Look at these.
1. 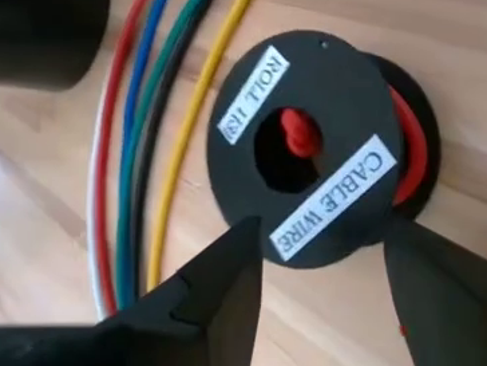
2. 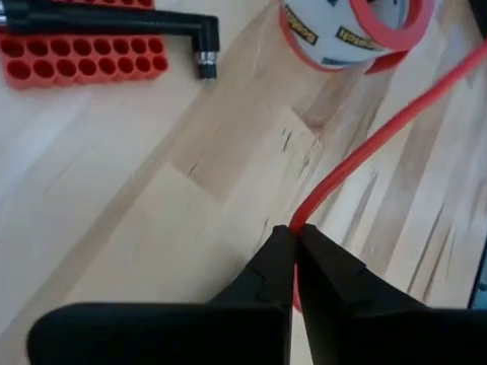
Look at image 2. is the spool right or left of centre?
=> right
